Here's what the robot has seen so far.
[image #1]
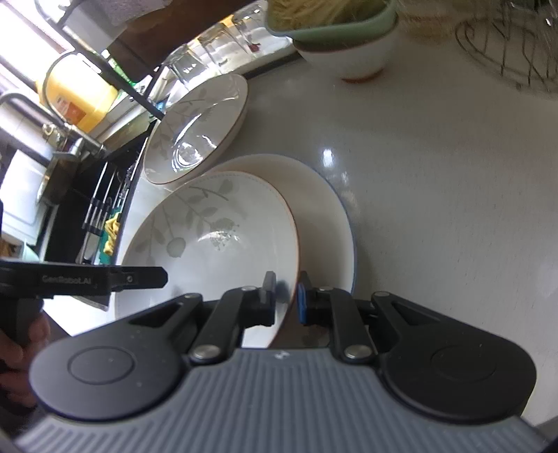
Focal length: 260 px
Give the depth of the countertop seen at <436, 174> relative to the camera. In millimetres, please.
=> 180
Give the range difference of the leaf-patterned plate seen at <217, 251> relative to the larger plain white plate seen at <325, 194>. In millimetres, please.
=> 31
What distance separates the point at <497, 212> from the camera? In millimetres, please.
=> 144
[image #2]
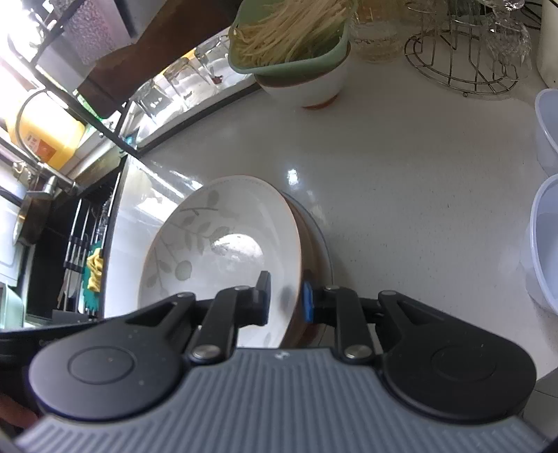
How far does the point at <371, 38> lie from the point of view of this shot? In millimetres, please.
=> 272
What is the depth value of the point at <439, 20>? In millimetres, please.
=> 225
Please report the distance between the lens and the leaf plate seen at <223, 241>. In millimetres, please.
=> 203
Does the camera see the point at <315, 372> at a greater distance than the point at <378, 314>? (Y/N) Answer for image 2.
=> N.
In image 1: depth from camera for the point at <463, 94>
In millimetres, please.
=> 191
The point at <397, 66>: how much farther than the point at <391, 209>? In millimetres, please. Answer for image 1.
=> 55
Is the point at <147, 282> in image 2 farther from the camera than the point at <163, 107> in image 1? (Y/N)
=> N.
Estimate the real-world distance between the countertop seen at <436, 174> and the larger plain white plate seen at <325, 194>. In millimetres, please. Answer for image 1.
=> 100
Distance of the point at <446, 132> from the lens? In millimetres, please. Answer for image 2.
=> 221
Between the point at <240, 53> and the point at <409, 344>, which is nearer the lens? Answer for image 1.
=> point at <409, 344>
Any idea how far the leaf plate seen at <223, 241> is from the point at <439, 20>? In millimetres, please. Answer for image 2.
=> 388
